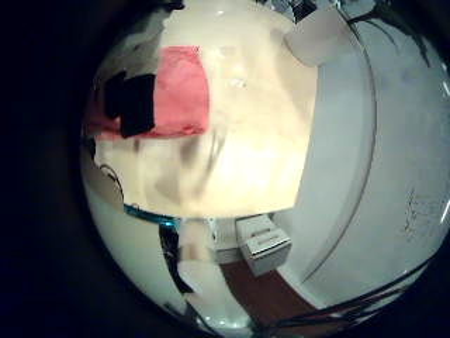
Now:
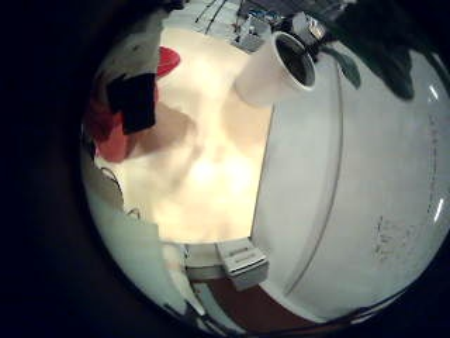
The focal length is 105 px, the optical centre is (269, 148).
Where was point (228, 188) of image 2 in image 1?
[279, 143]
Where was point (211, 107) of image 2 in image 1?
[265, 55]
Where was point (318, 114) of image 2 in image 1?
[350, 91]
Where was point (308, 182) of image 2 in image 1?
[341, 158]
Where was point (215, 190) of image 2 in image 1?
[265, 145]
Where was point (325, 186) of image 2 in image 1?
[359, 162]
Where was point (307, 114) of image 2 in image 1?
[339, 91]
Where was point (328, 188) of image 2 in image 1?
[362, 164]
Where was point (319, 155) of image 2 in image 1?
[354, 131]
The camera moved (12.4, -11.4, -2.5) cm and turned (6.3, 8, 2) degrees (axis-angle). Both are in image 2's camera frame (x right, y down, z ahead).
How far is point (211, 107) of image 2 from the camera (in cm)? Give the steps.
Match in image 1: (265, 55)
Lens distortion: too large to triangulate
Estimated depth: about 29.1 cm
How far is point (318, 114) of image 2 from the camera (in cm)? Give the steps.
Match in image 1: (350, 91)
Lens distortion: too large to triangulate
Estimated depth: about 73.5 cm
